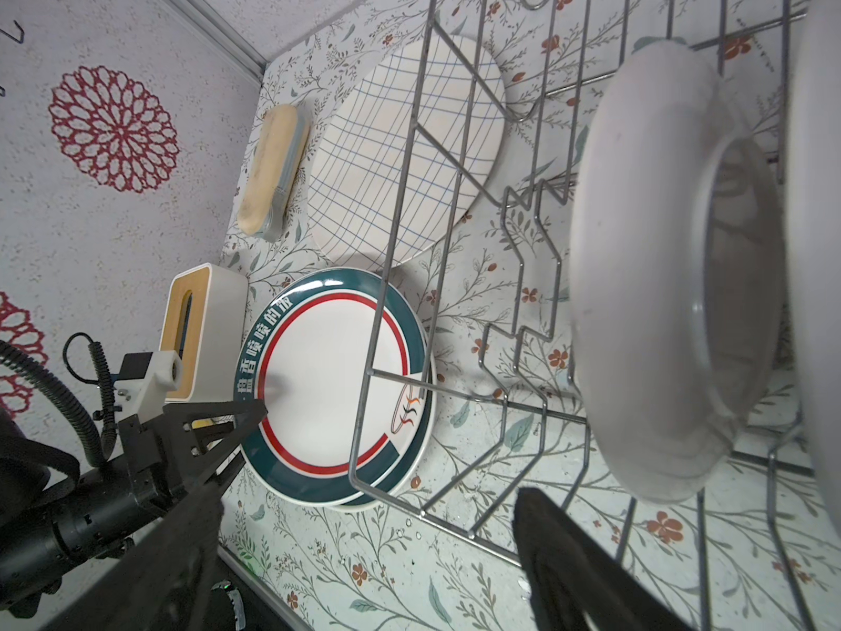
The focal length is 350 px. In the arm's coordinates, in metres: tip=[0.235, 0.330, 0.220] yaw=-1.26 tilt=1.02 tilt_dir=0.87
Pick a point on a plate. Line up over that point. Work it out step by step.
Plate: at (675, 242)
Going straight down, the gripper lands at: (559, 466)
Gap right in the image ~ 0.080 m
Gap up in the image ~ 0.070 m
Image right, in the arm's axes = (cos(yaw), sin(yaw)) = (cos(-1.26), sin(-1.26)) = (0.306, -0.952)
Image up, in the arm's axes = (-sin(yaw), cos(yaw)) = (0.952, 0.306)
Move = gap right * image right + gap up * image up = 0.080 * (0.306, -0.952) + 0.070 * (0.952, 0.306) = (0.091, -0.055) m
Target = tip + move = (0.235, 0.330) + (0.091, -0.055) = (0.326, 0.275) m
Length of the move = sqrt(0.091**2 + (-0.055)**2) = 0.106 m
Lined up before the move (within 0.02 m)? 0.106 >= 0.02, so no
